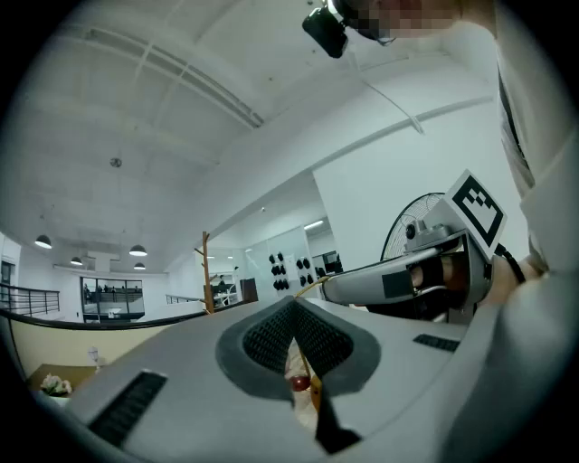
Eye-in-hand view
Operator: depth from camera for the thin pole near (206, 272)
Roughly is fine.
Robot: 97 centimetres
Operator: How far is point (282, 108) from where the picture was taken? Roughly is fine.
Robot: 163 centimetres
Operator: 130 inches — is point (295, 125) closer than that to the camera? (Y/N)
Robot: Y
